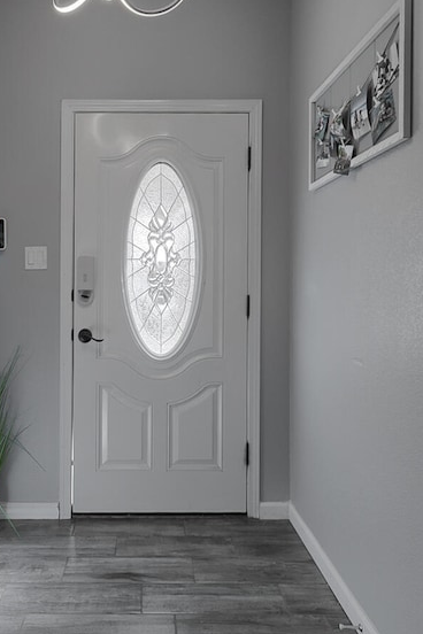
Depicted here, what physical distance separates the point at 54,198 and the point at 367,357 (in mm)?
1839

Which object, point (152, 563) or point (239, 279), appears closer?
point (152, 563)

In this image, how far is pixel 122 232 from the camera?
3322mm

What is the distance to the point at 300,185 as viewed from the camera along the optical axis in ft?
10.3

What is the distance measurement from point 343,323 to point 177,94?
1.56m

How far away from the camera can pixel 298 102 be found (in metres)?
3.20

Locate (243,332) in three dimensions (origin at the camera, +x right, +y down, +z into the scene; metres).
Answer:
(0.16, 0.08, 3.40)

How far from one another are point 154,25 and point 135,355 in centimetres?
167

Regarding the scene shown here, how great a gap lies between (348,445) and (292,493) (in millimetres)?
1058

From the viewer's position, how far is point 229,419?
341 centimetres

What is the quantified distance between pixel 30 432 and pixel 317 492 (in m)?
1.45

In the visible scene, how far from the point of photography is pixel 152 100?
3274 millimetres

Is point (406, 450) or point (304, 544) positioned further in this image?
point (304, 544)

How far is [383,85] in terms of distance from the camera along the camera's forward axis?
200cm

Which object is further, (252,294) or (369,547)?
(252,294)

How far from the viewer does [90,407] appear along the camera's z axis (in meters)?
3.34

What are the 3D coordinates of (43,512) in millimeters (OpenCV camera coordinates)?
(-850, 984, 3333)

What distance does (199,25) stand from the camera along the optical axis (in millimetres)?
3285

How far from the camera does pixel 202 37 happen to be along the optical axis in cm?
329

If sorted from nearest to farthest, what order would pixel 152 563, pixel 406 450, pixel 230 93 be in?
pixel 406 450 → pixel 152 563 → pixel 230 93

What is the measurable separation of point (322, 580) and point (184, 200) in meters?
1.85

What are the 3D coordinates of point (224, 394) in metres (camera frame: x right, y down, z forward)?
(0.06, 0.39, 3.40)

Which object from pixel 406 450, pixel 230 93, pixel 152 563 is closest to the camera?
pixel 406 450
